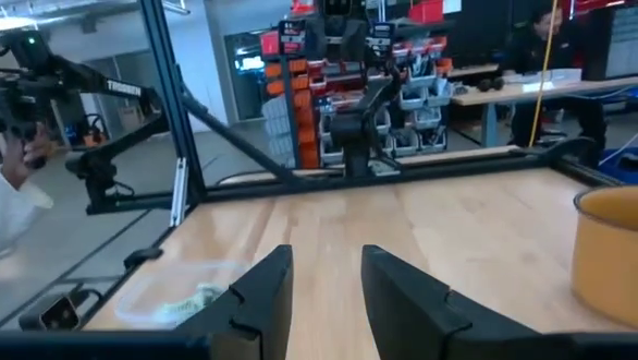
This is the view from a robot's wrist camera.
[INFO] the container at (605,255) left-right offset from the jaws (metres; positive means right): 0.254
[INFO] forward distance from the fingertips along the gripper's axis to the container at (605,255) (metres): 0.164
